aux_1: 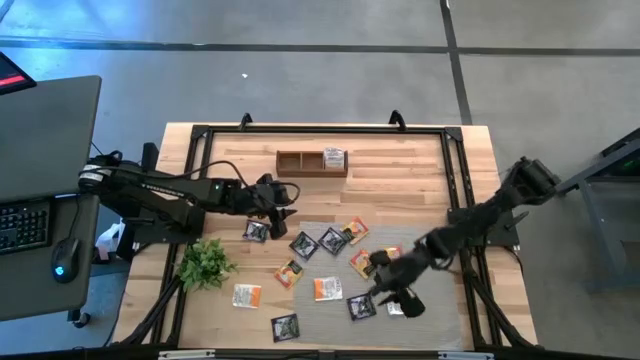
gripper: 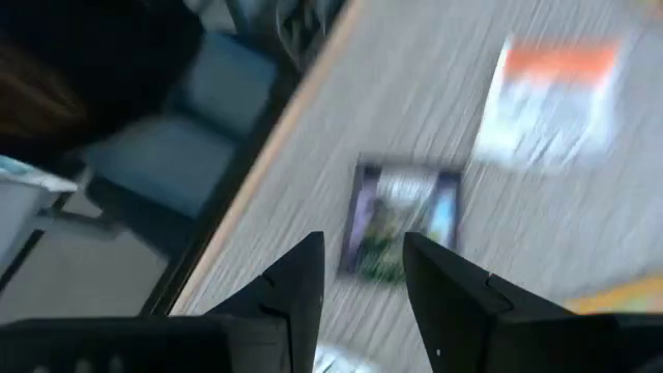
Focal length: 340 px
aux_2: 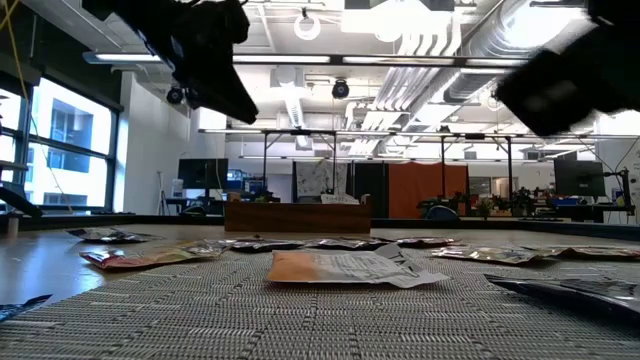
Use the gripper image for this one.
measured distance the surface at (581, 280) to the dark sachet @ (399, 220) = 4 inches
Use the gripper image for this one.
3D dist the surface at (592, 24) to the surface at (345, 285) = 9 inches
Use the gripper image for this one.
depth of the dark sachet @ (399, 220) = 8 inches
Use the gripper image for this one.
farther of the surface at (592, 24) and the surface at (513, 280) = the surface at (592, 24)
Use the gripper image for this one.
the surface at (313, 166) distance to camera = 9 inches
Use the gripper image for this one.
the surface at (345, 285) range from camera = 8 inches
